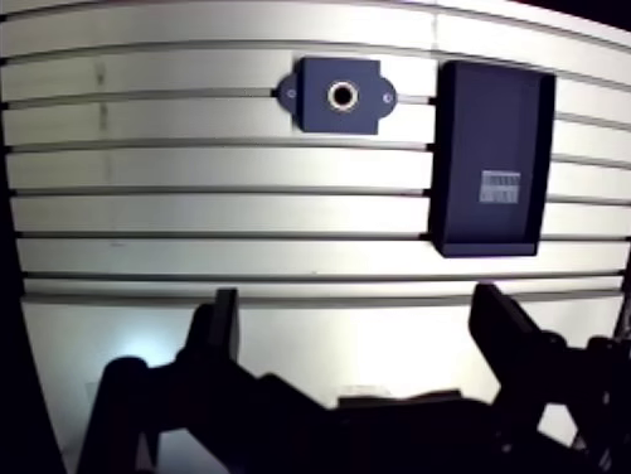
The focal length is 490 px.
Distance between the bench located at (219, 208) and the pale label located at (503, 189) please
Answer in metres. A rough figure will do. 0.32 m
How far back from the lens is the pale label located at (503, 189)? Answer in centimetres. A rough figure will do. 52 cm
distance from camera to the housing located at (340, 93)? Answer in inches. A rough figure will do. 18 in
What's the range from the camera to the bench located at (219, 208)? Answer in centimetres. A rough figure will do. 50 cm
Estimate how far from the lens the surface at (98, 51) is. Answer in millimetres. 438 mm
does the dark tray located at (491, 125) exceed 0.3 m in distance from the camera yes
